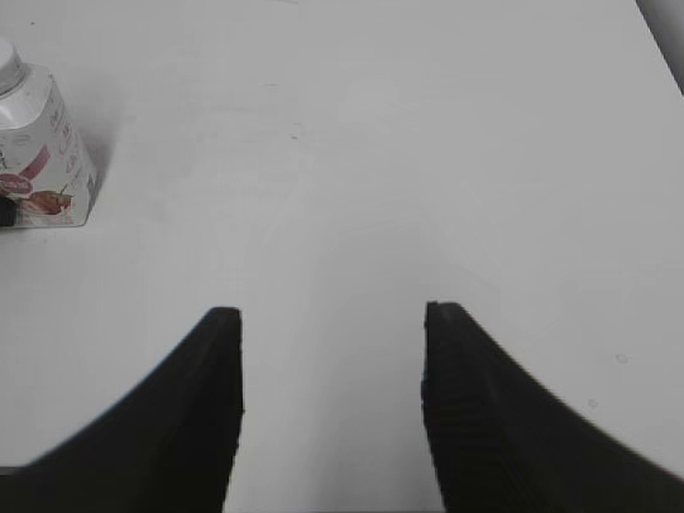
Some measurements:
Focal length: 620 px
### Distance of the bottle near column 13, row 143 relative to the surface at column 515, row 343? Tell me briefly.
It's about 31.3 cm.

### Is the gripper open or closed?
The gripper is open.

### Is the bottle near column 13, row 143 less than 63 cm out from the lens? Write 1 for yes and 0 for no.
1

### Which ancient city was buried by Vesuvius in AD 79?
Pompeii

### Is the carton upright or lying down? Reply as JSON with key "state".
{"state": "upright"}

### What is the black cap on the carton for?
The cap is white, not black.

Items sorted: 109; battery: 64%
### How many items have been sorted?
109 items

